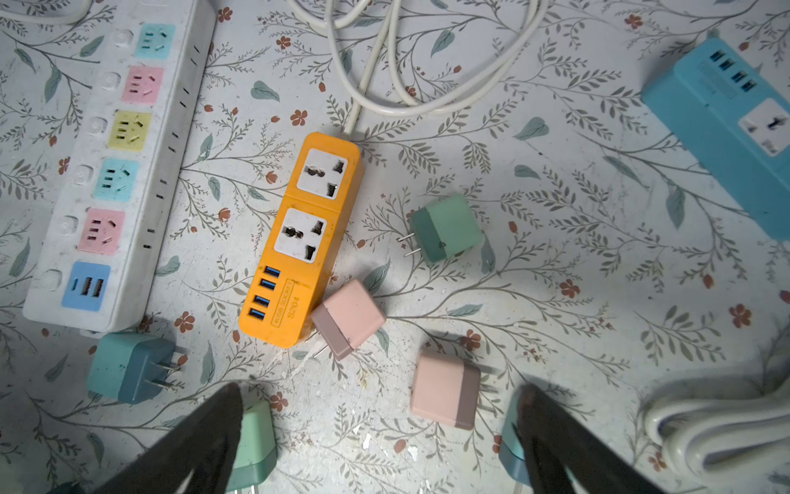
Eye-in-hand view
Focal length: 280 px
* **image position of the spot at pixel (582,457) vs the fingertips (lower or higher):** lower
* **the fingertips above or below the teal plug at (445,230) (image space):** below
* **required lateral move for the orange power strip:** left
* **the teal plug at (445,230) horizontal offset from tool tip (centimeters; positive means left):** -4.8
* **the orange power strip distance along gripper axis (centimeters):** 13.3
